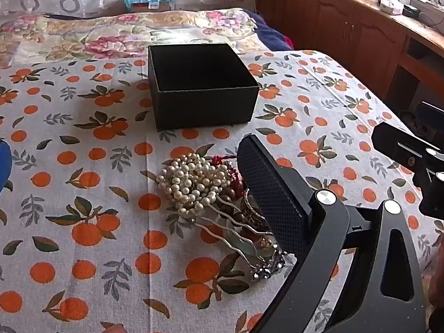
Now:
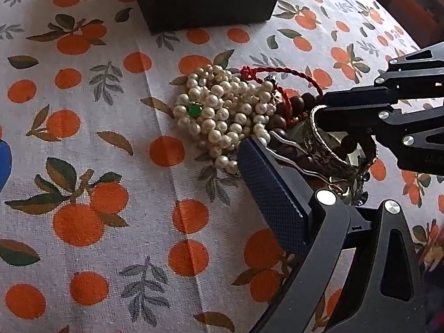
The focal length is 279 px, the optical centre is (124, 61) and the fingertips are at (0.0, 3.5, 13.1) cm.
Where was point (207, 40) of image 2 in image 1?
[196, 137]
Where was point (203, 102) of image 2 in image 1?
[175, 175]
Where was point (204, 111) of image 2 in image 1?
[173, 179]
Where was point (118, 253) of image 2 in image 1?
[106, 253]
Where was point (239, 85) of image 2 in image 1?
[206, 167]
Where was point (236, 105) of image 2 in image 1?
[201, 179]
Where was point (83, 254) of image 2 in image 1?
[85, 250]
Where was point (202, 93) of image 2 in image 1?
[176, 169]
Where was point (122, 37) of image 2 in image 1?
[137, 131]
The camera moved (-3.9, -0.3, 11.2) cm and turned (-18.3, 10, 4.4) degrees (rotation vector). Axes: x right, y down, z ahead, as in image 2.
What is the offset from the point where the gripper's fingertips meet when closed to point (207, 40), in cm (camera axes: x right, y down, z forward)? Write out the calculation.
Same point in image 1: (196, 137)
Lens distortion: small
Without the rotation = (196, 137) rotated by (18.3, -10, -4.4) degrees = (146, 42)
Shift in x = 146 − 207 = -61 px
Pixels from centre = 146 − 124 = 22 px
Depth = (focal length × move right − pixels from centre × move ahead) ÷ shift = (279 × (-3.9) − 22 × 11.2) ÷ (-61) = (-1088.1 − 246.4) ÷ (-61) = -1334.5 ÷ (-61) = 21.9 cm
Right of the camera ≈ 6.8 cm
Down from the camera ≈ -1.7 cm
From the fingertips = (right, down, depth) − fingertips = (6.8, -1.7, 21.9) − (0.0, 3.5, 13.1) = (6.8, -5.2, 8.8) cm
Between the fingers? no
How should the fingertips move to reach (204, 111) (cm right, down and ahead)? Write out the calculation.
Same point in image 1: (173, 179)
Lens distortion: large, but it mostly cancels out here
Without the rotation = (173, 179) rotated by (18.3, -10, -4.4) degrees = (127, 81)
Shift in x = 127 − 204 = -77 px
Pixels from centre = 127 − 124 = 3 px
Depth = (focal length × move right − pixels from centre × move ahead) ÷ shift = (279 × (-3.9) − 3 × 11.2) ÷ (-77) = (-1088.1 − 33.6) ÷ (-77) = -1121.7 ÷ (-77) = 14.6 cm
Right of the camera ≈ 4.3 cm
Down from the camera ≈ 2.7 cm
From the fingertips = (right, down, depth) − fingertips = (4.3, 2.7, 14.6) − (0.0, 3.5, 13.1) = (4.3, -0.8, 1.5) cm
Between the fingers? no
